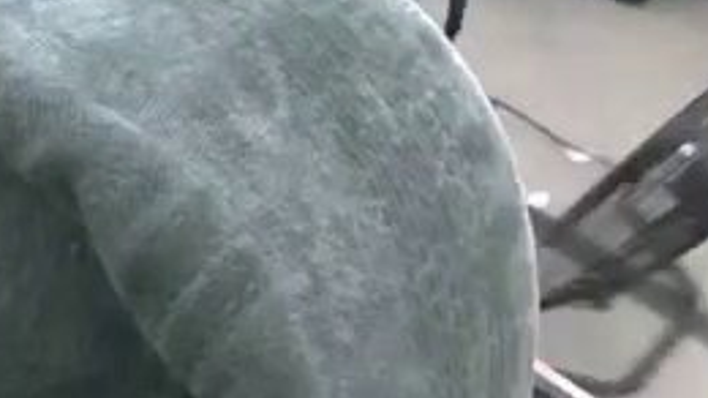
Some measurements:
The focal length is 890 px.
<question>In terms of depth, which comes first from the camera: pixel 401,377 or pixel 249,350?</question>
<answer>pixel 249,350</answer>
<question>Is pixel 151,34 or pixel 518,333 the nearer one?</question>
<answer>pixel 151,34</answer>
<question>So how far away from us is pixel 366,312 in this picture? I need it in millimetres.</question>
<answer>108 mm</answer>
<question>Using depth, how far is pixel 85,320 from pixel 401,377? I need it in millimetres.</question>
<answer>40 mm</answer>
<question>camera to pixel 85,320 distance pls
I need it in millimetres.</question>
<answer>94 mm</answer>
